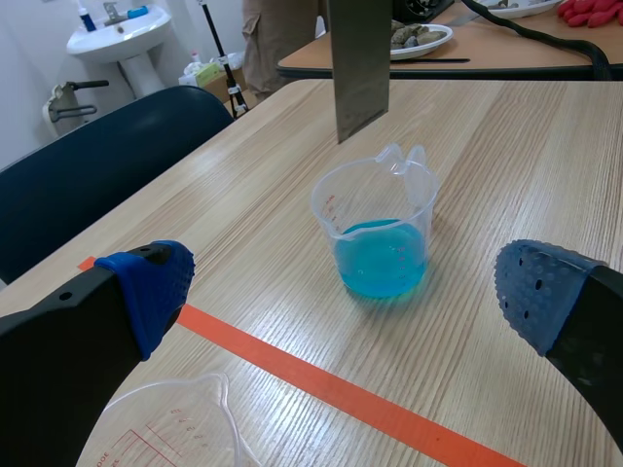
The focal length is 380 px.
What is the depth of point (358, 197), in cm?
33.2
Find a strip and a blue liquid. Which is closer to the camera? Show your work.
Strip: at (407, 427), depth ≈ 23.6 cm
Blue liquid: at (382, 263), depth ≈ 28.1 cm
Comparison: 23.6 < 28.1
Closer: strip
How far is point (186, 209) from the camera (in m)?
0.487
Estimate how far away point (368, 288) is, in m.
0.303
